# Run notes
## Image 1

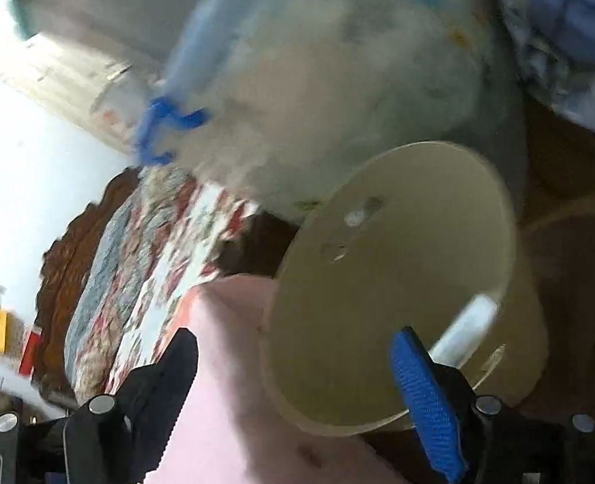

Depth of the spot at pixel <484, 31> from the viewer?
I'd estimate 32.4 centimetres.
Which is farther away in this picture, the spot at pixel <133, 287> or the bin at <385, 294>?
The farther one is the spot at pixel <133, 287>.
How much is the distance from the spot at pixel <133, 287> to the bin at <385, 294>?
140.8 centimetres or so.
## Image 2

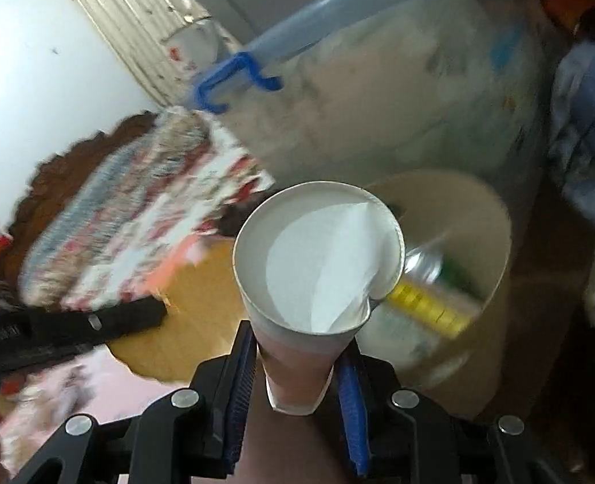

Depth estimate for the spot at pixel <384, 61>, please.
It's roughly 26.3 centimetres from the lens.
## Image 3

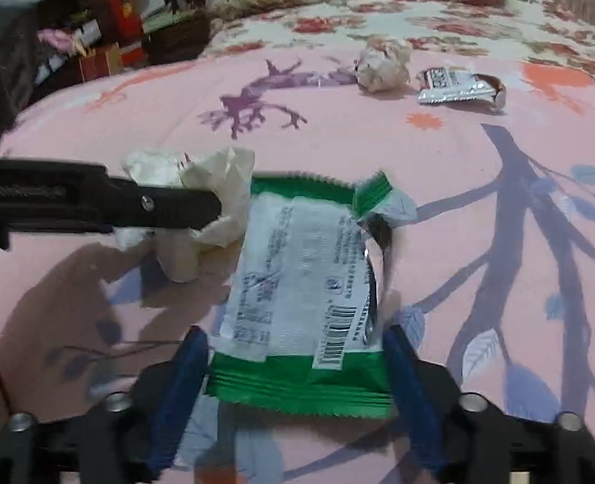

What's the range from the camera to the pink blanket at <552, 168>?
Somewhere near 21.1 centimetres.
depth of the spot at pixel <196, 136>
29.5 centimetres or so.
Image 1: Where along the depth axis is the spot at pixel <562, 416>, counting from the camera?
The spot at pixel <562, 416> sits about 23.0 centimetres away.
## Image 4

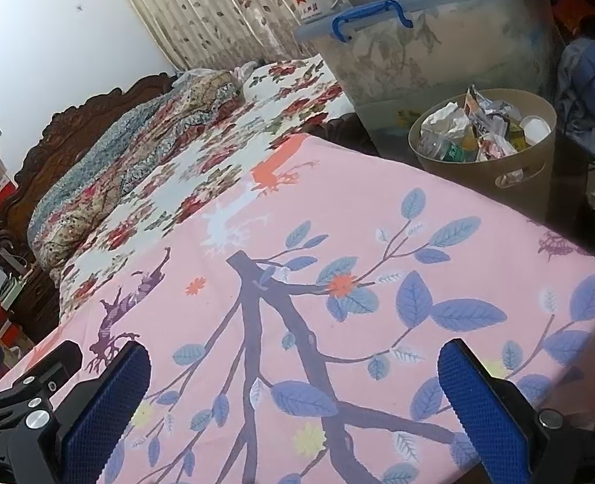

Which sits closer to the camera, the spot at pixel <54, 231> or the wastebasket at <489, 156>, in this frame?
It's the wastebasket at <489, 156>.
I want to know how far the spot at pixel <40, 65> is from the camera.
Depth: 177.4 centimetres.
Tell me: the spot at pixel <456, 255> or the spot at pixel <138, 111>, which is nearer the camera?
The spot at pixel <456, 255> is closer to the camera.
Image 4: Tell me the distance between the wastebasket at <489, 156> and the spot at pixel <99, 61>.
roughly 266.5 centimetres
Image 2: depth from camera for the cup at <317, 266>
9.8 centimetres from the camera.
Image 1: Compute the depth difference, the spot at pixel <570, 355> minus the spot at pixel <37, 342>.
My estimate is -166.7 centimetres.
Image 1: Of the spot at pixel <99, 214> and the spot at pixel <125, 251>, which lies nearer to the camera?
Going with the spot at pixel <125, 251>.
